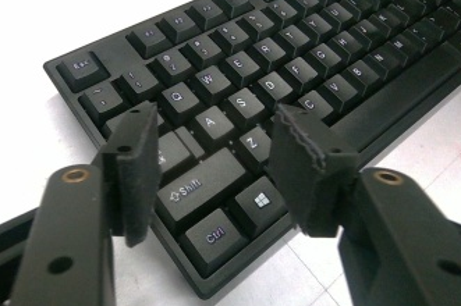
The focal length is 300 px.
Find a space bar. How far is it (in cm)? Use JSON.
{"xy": [385, 107], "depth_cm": 15.0}
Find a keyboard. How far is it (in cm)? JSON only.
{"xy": [358, 56], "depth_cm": 16.6}
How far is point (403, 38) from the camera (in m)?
0.17
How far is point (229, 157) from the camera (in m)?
0.13
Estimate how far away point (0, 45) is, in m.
0.17
